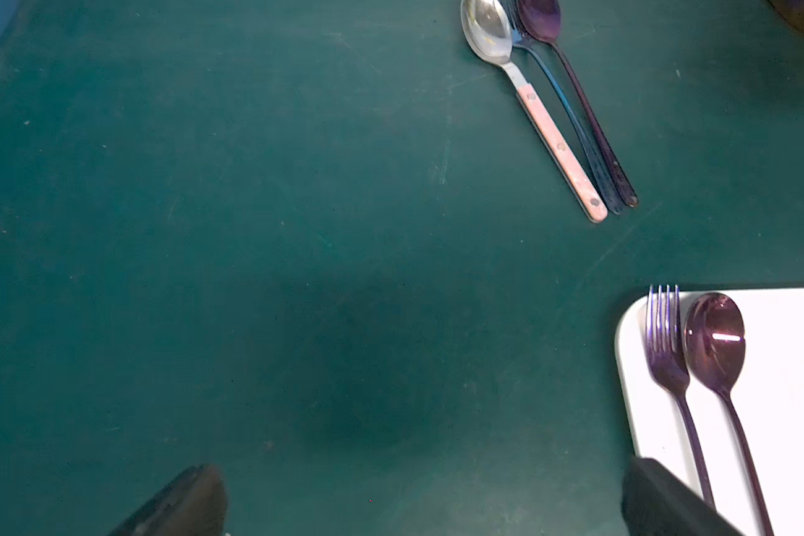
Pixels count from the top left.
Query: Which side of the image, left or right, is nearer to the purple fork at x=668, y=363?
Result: Right.
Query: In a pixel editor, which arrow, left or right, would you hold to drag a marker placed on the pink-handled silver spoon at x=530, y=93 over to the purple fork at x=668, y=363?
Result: Right.
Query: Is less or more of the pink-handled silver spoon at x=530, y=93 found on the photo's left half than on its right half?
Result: Less.
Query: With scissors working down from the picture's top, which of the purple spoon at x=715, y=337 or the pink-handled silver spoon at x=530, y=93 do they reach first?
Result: The pink-handled silver spoon.
